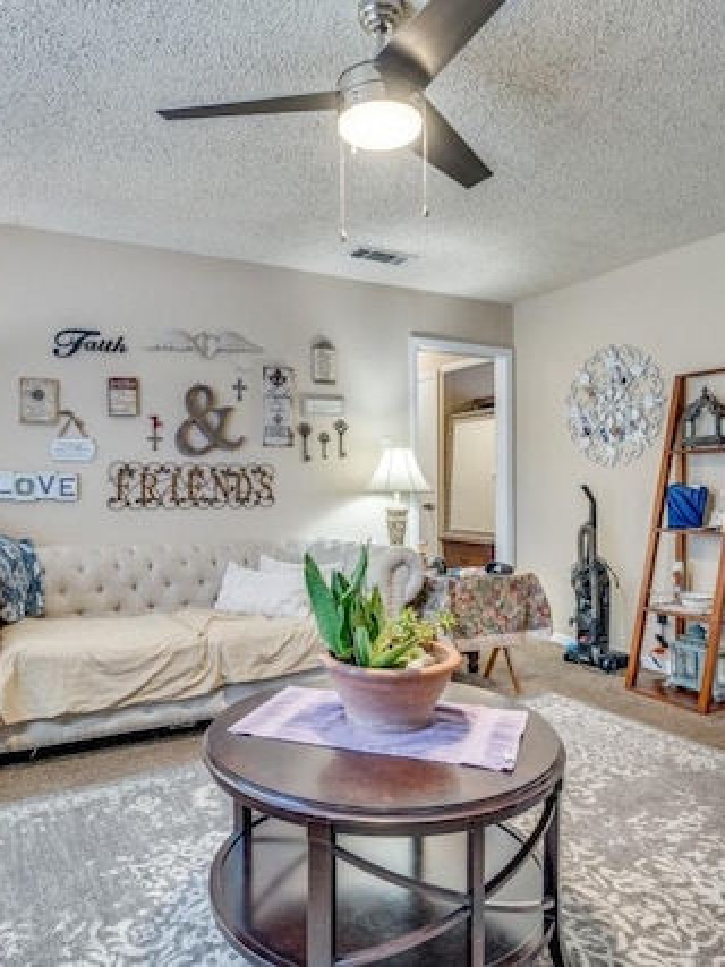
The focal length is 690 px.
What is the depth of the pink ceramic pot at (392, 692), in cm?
162.9
